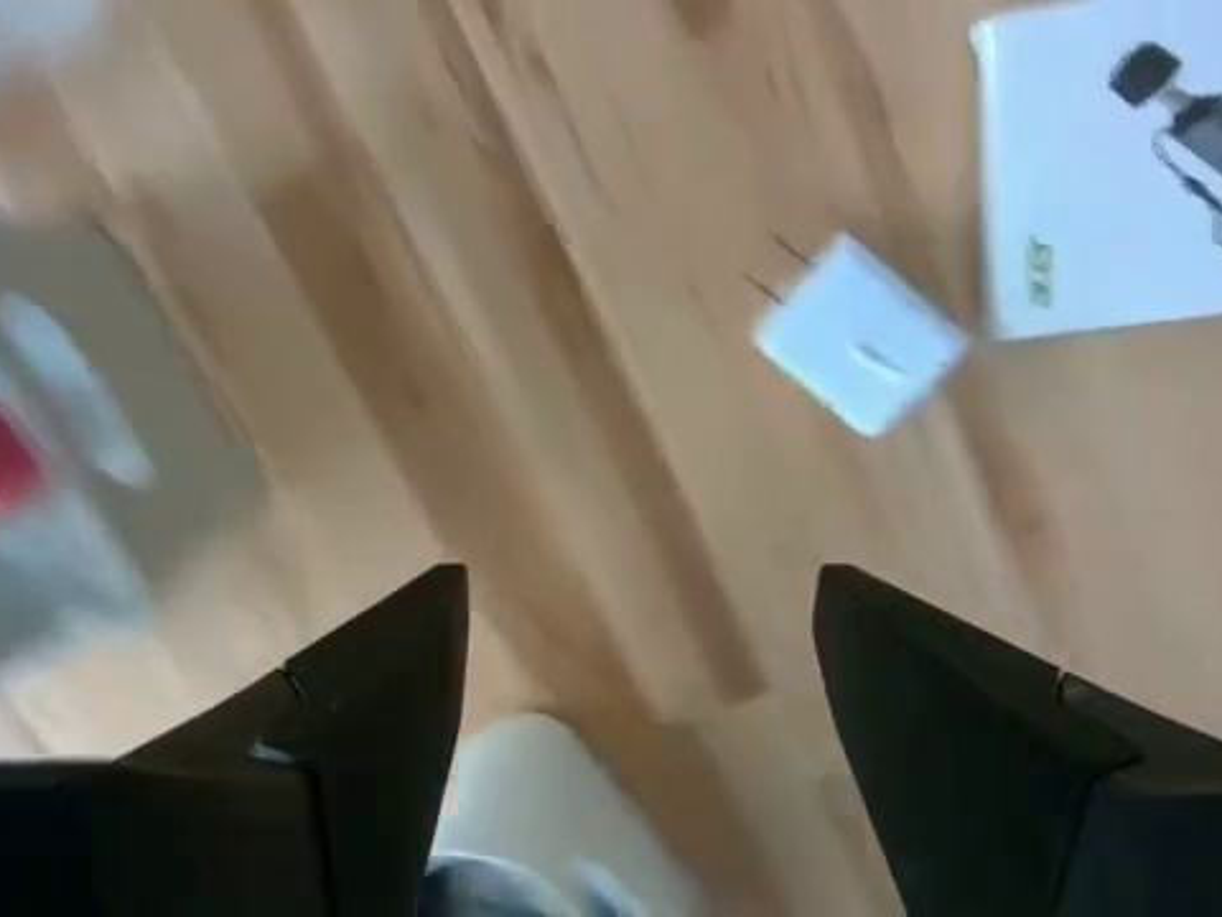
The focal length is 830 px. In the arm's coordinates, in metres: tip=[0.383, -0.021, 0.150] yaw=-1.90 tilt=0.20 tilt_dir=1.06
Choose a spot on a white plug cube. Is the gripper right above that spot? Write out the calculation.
White plug cube: at (854, 332)
Going straight down, the gripper lands at: (722, 370)
Error right in the image ≈ 0.037 m
Error up in the image ≈ 0.017 m
Image right, in the arm's axes = (cos(yaw), sin(yaw)) = (cos(-1.90), sin(-1.90)) = (-0.323, -0.946)
Image up, in the arm's axes = (-sin(yaw), cos(yaw)) = (0.946, -0.323)
Move = error right × image right + error up × image up = 0.037 × (-0.323, -0.946) + 0.017 × (0.946, -0.323) = (0.004, -0.040) m
New position = tip + move = (0.383, -0.021) + (0.004, -0.040) = (0.387, -0.061) m
Distance to move = √(0.004² + (-0.040)²) = 0.040 m
Lined up (within 0.02 m)? 0.040 ≥ 0.02, so no
